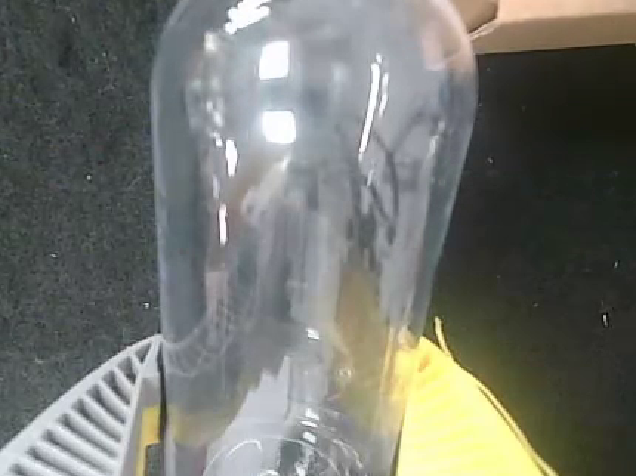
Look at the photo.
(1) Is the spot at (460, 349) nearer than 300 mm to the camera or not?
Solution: yes
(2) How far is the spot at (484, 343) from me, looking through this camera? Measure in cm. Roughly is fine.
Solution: 20 cm
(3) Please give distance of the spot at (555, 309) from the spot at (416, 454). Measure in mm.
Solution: 107 mm
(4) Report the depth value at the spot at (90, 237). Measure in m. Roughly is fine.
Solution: 0.19 m
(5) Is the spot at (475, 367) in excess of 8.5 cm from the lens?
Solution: yes
